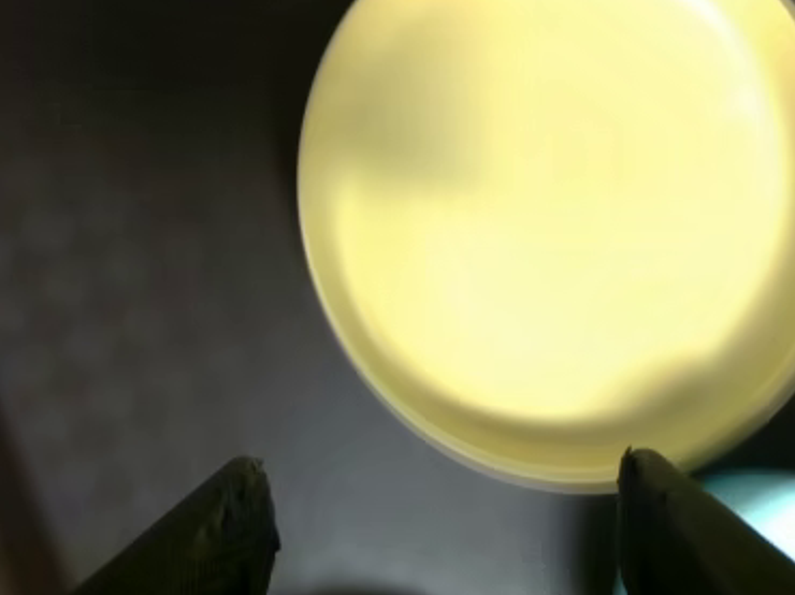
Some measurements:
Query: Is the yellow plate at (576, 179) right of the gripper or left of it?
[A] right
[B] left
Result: A
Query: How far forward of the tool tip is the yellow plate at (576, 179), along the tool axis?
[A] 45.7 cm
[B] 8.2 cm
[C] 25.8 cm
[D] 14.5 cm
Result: D
